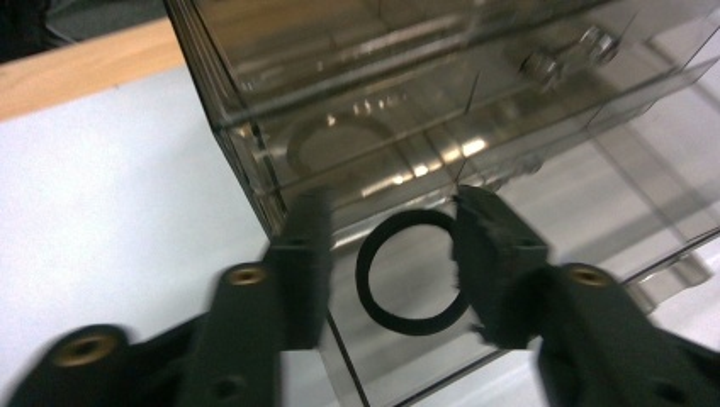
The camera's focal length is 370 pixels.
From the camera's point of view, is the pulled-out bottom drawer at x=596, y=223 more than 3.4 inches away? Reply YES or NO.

YES

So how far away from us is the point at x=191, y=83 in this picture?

It's roughly 0.247 metres from the lens.

